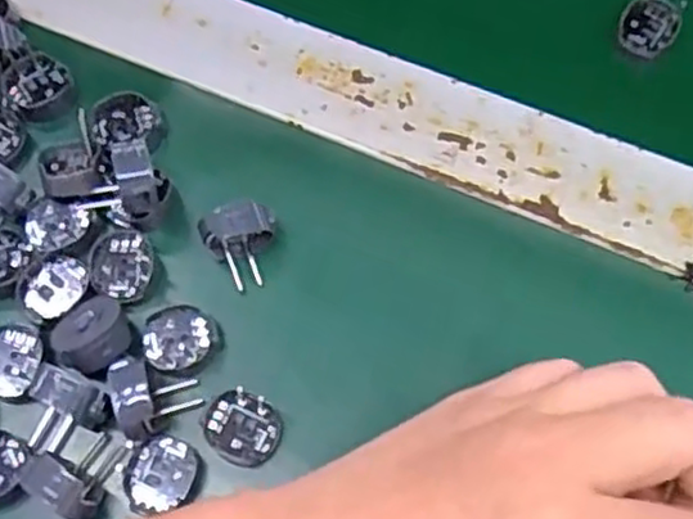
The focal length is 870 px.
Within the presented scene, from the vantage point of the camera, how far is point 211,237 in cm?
33.6

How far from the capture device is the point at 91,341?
0.323 meters

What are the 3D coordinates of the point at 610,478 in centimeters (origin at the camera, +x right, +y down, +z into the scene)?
(7.3, 6.0, 24.2)

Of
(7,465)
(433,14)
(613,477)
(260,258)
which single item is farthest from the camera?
(433,14)

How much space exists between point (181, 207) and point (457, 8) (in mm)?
198

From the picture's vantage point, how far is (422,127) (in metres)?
0.373

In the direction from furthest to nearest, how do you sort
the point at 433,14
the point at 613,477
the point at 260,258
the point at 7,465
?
the point at 433,14 → the point at 260,258 → the point at 7,465 → the point at 613,477

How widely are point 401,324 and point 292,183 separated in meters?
0.076

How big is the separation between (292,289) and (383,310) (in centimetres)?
3.8

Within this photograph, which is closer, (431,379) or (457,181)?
(431,379)

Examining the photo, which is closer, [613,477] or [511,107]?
[613,477]

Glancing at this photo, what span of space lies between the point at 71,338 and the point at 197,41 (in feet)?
0.471

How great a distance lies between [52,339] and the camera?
0.327 m

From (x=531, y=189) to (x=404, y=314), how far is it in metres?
0.077

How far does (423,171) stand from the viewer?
366mm

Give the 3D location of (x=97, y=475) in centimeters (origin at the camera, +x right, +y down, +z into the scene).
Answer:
(-9.2, 8.0, 32.3)

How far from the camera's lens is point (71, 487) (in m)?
0.304

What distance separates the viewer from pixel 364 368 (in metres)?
0.337

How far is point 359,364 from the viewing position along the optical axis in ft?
1.107

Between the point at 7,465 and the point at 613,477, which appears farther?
the point at 7,465

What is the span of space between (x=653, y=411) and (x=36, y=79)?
0.910ft

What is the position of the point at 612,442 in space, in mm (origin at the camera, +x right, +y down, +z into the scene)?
(75, 51, 246)

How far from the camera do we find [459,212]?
357mm
